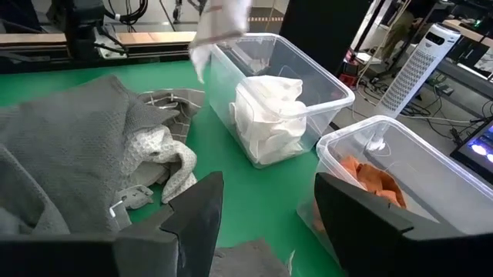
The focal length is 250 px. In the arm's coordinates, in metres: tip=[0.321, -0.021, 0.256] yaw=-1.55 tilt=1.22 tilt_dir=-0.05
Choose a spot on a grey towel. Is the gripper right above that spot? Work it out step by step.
Grey towel: at (247, 260)
Going straight down, the gripper lands: below the image
Offset right in the image ≈ 0.030 m
Offset up in the image ≈ 0.063 m
Image right, in the arm's axes = (cos(yaw), sin(yaw)) = (cos(-1.55), sin(-1.55)) = (0.021, -1.000)
Image up, in the arm's axes = (-sin(yaw), cos(yaw)) = (1.000, 0.021)
Move = offset right × image right + offset up × image up = 0.030 × (0.021, -1.000) + 0.063 × (1.000, 0.021) = (0.064, -0.029) m
Goal = tip + move = (0.321, -0.021) + (0.064, -0.029) = (0.385, -0.050) m
Distance to move = √(0.064² + (-0.029)²) = 0.070 m
Lined up (within 0.02 m)? 0.070 ≥ 0.02, so no
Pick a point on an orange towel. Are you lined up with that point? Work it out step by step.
Orange towel: at (375, 180)
Going straight down, the gripper lands: below the image
Offset right in the image ≈ 0.231 m
Offset up in the image ≈ 0.188 m
Image right, in the arm's axes = (cos(yaw), sin(yaw)) = (cos(-1.55), sin(-1.55)) = (0.021, -1.000)
Image up, in the arm's axes = (-sin(yaw), cos(yaw)) = (1.000, 0.021)
Move = offset right × image right + offset up × image up = 0.231 × (0.021, -1.000) + 0.188 × (1.000, 0.021) = (0.193, -0.227) m
Goal = tip + move = (0.321, -0.021) + (0.193, -0.227) = (0.514, -0.248) m
Distance to move = √(0.193² + (-0.227)²) = 0.298 m
Lined up (within 0.02 m)? 0.298 ≥ 0.02, so no
